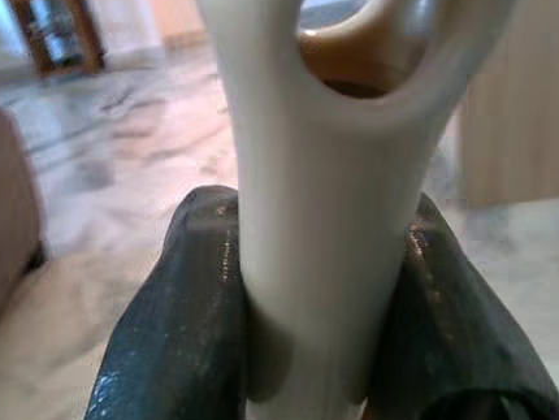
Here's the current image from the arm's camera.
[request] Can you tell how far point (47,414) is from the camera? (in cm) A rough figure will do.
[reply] 106
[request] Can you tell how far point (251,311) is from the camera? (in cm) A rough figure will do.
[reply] 7
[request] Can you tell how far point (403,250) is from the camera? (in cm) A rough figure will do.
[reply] 7
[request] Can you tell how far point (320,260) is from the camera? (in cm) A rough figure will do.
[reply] 6
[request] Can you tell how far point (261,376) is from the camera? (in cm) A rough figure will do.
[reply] 7
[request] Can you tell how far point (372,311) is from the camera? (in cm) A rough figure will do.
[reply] 7
